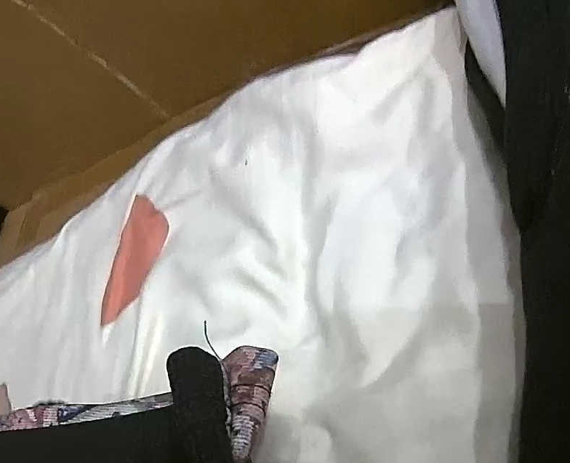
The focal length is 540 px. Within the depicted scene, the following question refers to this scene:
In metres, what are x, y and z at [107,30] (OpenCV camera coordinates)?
(-0.113, -0.140, 0.334)

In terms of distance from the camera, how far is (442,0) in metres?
0.284

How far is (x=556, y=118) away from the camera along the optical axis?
5.55 inches

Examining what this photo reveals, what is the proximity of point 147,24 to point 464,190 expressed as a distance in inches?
9.17

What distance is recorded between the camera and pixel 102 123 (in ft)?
1.361

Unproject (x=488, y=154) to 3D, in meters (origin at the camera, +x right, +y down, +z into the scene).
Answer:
(0.081, -0.033, 0.204)

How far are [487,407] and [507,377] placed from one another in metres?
0.011

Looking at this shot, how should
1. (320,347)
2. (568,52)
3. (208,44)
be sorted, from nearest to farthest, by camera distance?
(568,52) → (320,347) → (208,44)

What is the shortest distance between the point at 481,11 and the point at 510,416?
0.475 feet

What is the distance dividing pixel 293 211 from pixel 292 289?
37 millimetres

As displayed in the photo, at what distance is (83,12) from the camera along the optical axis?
1.051 feet

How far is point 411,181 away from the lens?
0.721ft

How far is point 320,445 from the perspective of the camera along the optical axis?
18.1 cm

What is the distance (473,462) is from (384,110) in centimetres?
15.5

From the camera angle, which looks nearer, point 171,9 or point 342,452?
point 342,452

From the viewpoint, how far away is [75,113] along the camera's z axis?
40.7 centimetres

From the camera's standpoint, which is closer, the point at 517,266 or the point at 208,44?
the point at 517,266

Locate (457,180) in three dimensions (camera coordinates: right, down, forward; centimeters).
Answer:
(6.8, -2.2, 20.8)

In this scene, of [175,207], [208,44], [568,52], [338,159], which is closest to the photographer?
[568,52]

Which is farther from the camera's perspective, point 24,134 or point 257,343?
point 24,134

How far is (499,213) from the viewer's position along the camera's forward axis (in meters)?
0.192

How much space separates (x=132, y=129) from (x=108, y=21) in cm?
10.9

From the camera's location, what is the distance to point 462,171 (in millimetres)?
209
